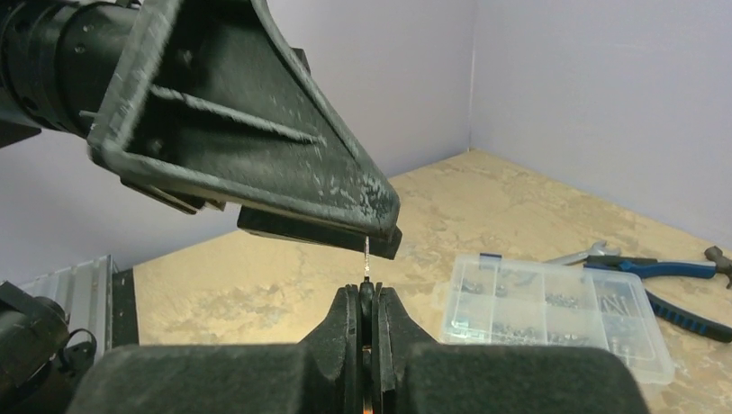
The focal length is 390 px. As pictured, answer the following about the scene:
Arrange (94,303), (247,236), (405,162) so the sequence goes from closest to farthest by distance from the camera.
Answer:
1. (94,303)
2. (247,236)
3. (405,162)

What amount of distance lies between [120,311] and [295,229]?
0.462m

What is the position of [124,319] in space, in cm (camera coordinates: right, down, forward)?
(-30.7, 14.4, 49.8)

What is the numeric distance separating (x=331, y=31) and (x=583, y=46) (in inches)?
15.70

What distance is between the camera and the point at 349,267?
546mm

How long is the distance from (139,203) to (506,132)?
0.675 metres

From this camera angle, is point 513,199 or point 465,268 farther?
point 513,199

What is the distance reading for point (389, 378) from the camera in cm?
4.3

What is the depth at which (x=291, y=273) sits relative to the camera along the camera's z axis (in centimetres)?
54.9

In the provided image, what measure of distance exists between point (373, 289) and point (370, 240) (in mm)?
50

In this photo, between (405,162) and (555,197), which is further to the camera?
(405,162)

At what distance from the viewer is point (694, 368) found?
0.362 metres

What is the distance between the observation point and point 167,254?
656 millimetres

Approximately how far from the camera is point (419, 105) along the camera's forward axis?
0.783 m

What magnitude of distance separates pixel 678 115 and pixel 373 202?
592 mm

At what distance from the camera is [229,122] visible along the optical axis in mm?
119

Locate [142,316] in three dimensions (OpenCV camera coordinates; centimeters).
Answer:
(-28.5, 14.0, 49.9)

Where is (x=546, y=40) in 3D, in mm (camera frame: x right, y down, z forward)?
(306, -281, 655)

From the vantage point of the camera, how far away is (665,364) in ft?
1.056

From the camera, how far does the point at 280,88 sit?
0.410 feet

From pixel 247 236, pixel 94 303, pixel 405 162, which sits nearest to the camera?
pixel 94 303

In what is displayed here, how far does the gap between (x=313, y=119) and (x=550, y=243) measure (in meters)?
0.519

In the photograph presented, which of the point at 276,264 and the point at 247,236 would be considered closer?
the point at 276,264
